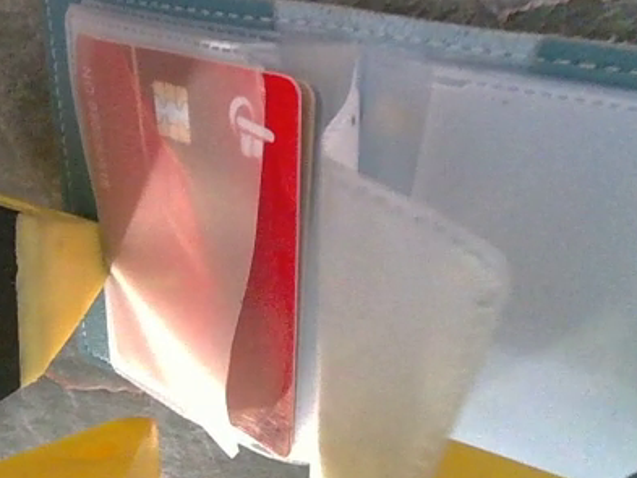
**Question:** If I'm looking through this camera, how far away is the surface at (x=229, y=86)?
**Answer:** 117 millimetres

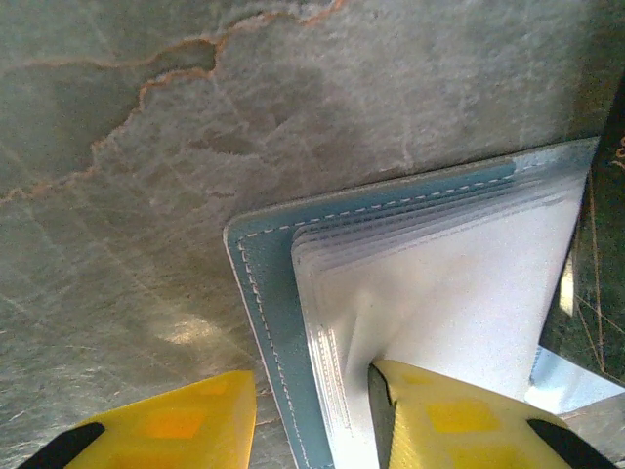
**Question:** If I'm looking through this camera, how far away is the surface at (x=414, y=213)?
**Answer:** 78 millimetres

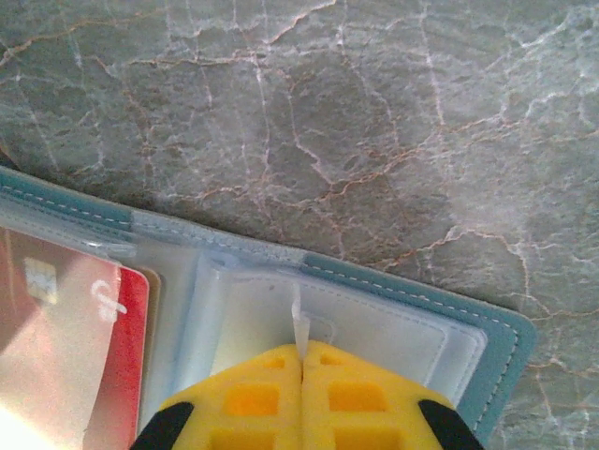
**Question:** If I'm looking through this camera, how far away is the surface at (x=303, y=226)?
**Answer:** 89 millimetres

